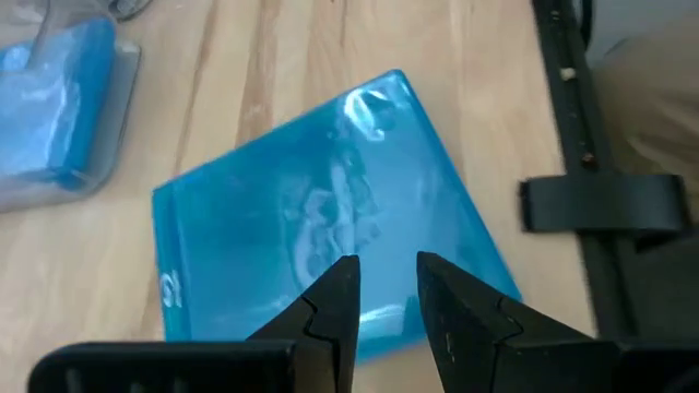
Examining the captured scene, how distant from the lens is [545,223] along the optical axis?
0.515 feet

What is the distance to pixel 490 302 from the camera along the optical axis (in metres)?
0.071

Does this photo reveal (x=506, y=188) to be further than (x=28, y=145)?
No

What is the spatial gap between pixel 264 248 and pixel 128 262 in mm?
116

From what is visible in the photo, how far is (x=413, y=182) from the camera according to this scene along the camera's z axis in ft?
0.569

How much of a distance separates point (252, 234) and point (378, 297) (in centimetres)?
7.3

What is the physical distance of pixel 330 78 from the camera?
0.229 meters

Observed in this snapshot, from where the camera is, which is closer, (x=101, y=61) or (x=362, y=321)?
(x=362, y=321)

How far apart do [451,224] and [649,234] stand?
8.1 centimetres

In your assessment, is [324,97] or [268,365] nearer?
[268,365]

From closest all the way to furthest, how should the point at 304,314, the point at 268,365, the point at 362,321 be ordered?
the point at 268,365 → the point at 304,314 → the point at 362,321

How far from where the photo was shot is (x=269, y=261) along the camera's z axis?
0.176m

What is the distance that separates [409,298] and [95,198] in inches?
9.55

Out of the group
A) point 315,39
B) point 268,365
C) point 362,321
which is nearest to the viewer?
point 268,365

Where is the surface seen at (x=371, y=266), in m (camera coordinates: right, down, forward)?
(0.009, 0.031, 0.164)

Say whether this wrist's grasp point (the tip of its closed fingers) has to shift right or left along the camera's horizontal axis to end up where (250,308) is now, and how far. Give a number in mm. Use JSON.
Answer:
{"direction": "left", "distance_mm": 59}

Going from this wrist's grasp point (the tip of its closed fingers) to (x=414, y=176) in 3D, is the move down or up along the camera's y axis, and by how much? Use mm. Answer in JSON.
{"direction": "up", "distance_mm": 31}

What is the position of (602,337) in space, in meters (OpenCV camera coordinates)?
(0.102, 0.056, 0.142)

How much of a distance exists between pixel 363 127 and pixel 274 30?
0.422ft

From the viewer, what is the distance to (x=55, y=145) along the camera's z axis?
248 millimetres

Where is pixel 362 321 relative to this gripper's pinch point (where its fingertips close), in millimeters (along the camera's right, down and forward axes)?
(-6, 35, 47)

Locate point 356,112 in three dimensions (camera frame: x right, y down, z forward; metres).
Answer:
(0.002, -0.047, 0.192)

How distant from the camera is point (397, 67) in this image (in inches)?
8.52

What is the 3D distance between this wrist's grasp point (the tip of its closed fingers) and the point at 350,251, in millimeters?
60

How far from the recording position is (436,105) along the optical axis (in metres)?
0.200

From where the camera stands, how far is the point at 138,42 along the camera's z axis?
307 mm

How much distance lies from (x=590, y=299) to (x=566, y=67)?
0.119 m
